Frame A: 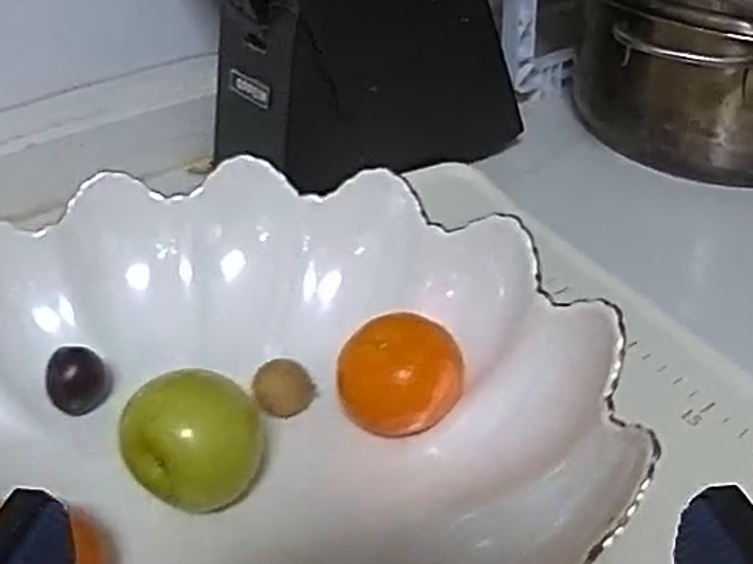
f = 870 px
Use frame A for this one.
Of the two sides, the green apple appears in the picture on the left.
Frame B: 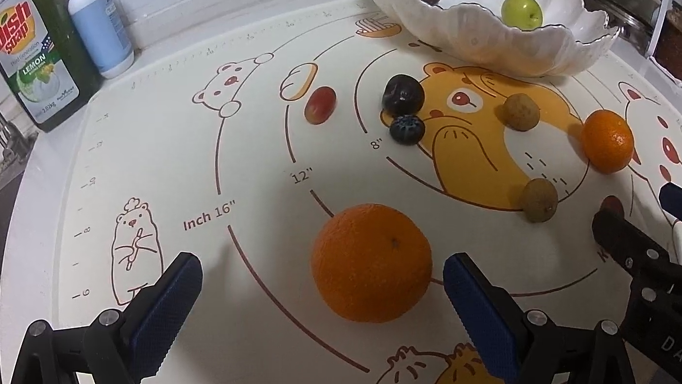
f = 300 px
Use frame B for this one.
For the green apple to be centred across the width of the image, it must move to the left.
